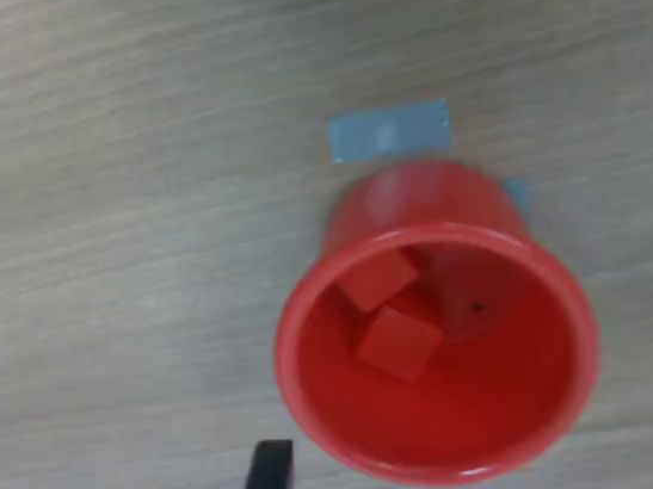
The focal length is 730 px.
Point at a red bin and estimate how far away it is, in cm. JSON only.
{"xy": [438, 351], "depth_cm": 28.9}
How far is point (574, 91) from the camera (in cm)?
25.4
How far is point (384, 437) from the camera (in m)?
0.25
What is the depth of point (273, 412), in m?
0.32
